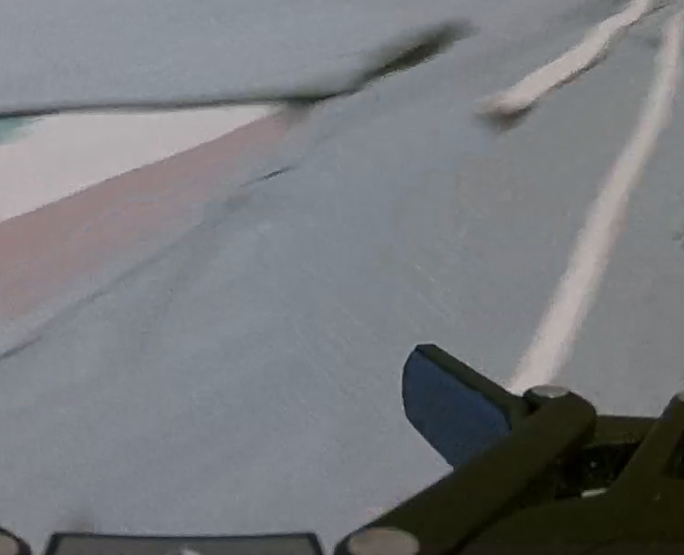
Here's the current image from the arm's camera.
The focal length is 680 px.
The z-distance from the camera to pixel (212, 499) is 8.7 in.
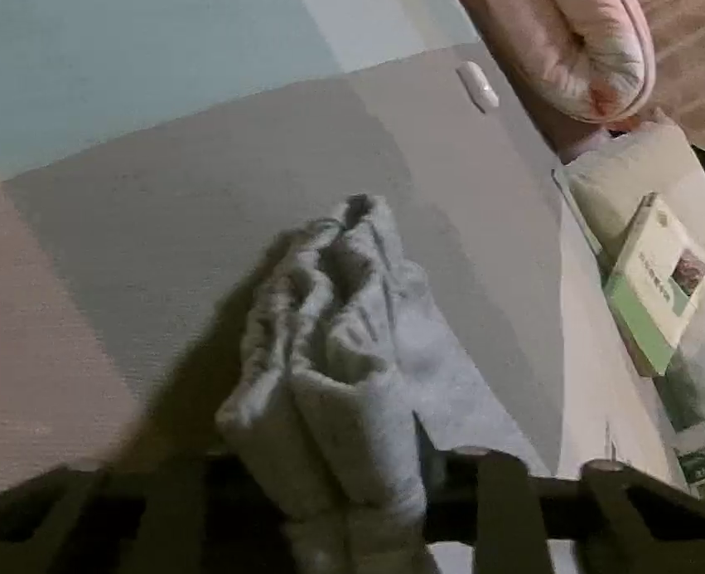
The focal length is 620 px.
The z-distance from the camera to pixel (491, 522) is 3.2 in.
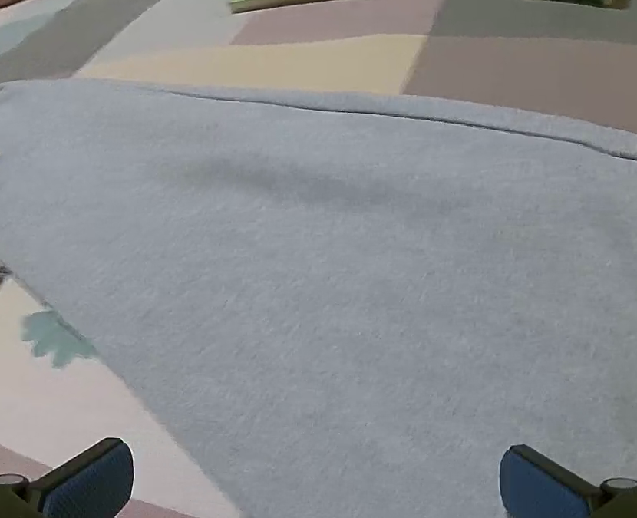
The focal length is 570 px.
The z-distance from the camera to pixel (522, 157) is 11.2 in.
